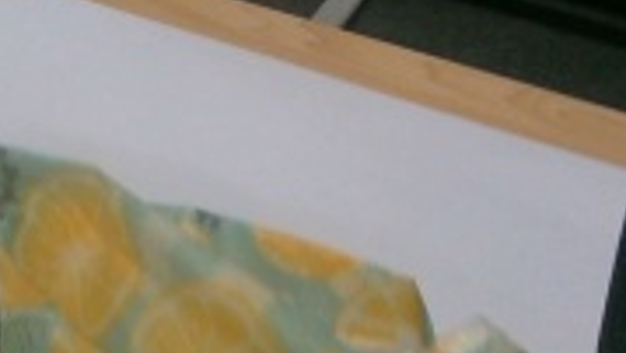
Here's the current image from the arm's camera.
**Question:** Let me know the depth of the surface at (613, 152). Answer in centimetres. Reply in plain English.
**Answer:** The distance between the lens and the surface at (613, 152) is 43.5 cm.

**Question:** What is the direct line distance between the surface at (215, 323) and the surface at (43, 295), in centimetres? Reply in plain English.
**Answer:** The Euclidean distance from the surface at (215, 323) to the surface at (43, 295) measures 6.3 cm.

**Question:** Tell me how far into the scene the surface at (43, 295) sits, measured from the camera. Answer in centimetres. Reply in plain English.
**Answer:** The surface at (43, 295) appears at a camera distance of 22.4 cm.

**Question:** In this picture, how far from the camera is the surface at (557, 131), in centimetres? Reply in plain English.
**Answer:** From the lens, the surface at (557, 131) is about 44.0 cm away.

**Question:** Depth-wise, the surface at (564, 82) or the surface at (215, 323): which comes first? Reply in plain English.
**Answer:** Between the surface at (564, 82) and the surface at (215, 323), the one that comes first in depth is the surface at (215, 323).

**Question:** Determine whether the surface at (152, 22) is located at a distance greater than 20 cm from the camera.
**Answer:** Yes.

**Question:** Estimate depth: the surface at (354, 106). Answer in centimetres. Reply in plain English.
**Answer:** In this image, the depth of the surface at (354, 106) is roughly 39.1 cm.

